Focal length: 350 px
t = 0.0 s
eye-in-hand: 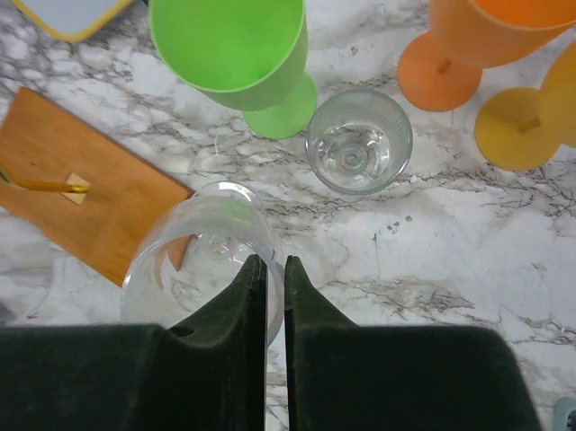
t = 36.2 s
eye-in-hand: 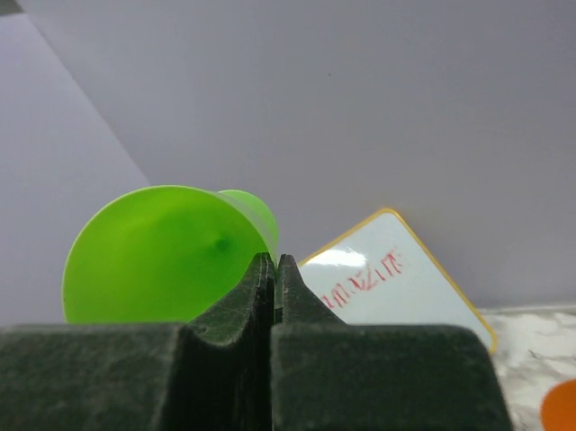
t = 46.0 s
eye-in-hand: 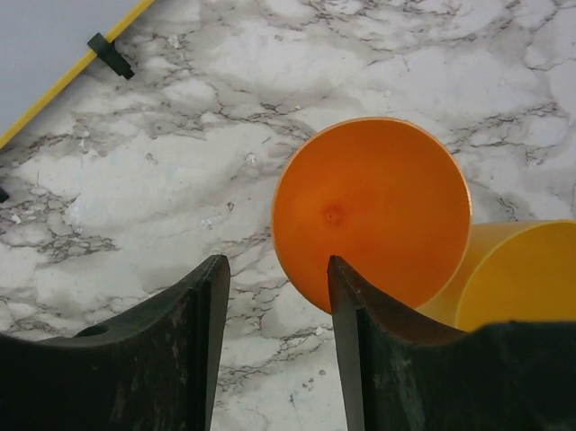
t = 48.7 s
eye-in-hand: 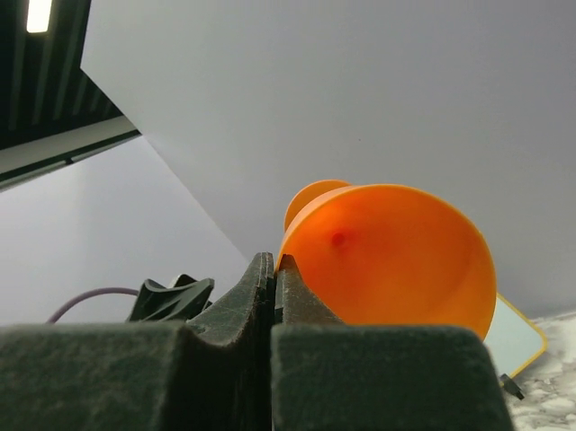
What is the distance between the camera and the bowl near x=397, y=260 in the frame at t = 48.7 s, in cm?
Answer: 18.4
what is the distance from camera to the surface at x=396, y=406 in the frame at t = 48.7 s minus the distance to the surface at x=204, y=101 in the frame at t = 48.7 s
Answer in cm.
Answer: -83.4
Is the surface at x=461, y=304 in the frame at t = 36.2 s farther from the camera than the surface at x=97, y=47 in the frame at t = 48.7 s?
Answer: no
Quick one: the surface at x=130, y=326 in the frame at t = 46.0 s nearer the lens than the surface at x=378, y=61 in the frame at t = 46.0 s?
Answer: yes
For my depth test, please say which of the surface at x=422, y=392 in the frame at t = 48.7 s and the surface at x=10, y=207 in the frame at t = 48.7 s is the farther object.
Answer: surface at x=10, y=207 in the frame at t = 48.7 s
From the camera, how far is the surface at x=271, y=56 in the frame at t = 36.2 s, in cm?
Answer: 55.2
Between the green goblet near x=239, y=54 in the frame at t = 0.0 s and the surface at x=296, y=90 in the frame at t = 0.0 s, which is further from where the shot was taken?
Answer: surface at x=296, y=90 in the frame at t = 0.0 s
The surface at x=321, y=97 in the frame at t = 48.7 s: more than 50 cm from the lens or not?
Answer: yes
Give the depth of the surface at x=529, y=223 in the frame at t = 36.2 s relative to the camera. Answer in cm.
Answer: 52.5
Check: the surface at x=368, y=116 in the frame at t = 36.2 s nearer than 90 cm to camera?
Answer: yes
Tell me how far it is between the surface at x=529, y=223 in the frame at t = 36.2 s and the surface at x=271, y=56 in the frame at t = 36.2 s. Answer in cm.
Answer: 47.0
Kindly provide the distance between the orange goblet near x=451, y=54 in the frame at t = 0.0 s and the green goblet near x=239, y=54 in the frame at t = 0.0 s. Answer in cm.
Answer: 14.3
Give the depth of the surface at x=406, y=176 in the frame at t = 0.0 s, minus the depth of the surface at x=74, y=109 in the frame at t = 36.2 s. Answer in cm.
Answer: -46.7
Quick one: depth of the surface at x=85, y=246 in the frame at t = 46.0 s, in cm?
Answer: 30.3
